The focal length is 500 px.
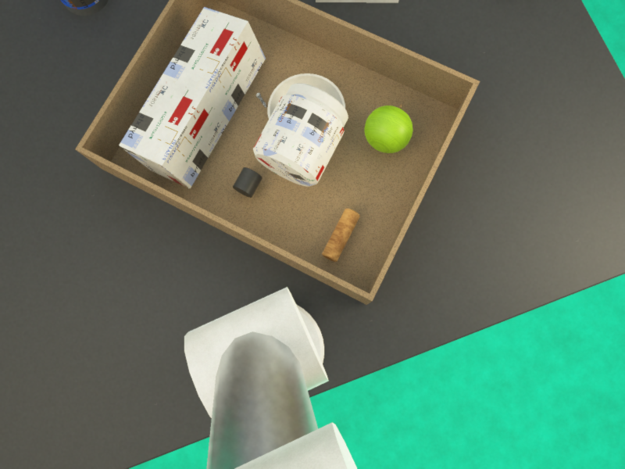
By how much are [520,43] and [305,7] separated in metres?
0.309

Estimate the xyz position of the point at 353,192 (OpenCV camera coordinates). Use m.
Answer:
(0.054, -0.055, 0.661)

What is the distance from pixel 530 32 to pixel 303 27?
1.050 feet

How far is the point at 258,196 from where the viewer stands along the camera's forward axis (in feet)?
2.174

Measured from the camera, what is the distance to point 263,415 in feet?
0.977

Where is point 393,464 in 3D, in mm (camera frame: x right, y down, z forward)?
(219, 624, 1351)

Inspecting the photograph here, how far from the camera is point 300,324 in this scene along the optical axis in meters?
0.425

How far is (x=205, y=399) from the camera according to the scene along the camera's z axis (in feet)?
1.367

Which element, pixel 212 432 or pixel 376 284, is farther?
pixel 376 284

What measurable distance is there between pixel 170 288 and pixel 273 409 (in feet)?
1.235

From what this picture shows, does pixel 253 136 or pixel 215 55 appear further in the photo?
pixel 253 136

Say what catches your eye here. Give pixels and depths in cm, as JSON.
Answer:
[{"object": "jar", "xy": [301, 134], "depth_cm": 55.8}, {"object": "cylinder", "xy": [247, 182], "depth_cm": 63.8}, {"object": "box", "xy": [195, 97], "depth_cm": 60.0}]

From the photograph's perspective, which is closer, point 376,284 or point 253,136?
point 376,284

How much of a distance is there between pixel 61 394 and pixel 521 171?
2.157 ft

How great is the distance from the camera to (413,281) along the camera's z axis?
25.15 inches

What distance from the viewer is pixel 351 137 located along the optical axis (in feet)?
2.217

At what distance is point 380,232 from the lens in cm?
64.9

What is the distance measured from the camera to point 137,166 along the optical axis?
0.675 m
